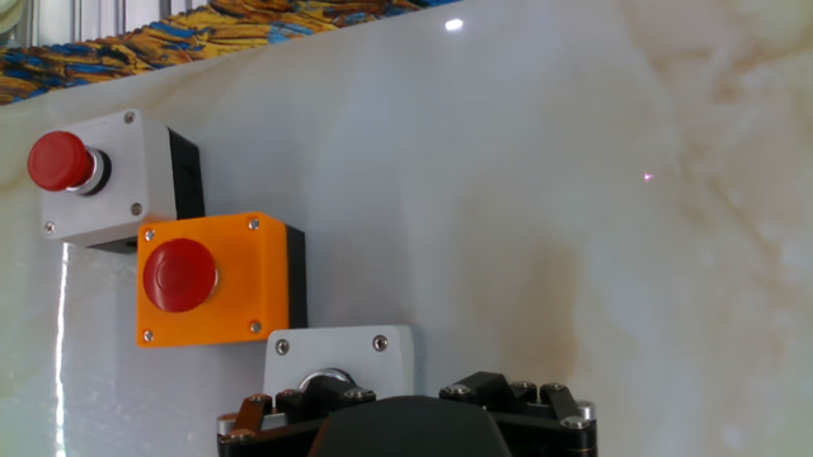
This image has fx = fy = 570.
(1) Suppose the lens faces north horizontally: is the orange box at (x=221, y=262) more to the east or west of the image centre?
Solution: west
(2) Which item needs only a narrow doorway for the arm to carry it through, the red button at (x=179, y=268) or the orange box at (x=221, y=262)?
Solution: the red button
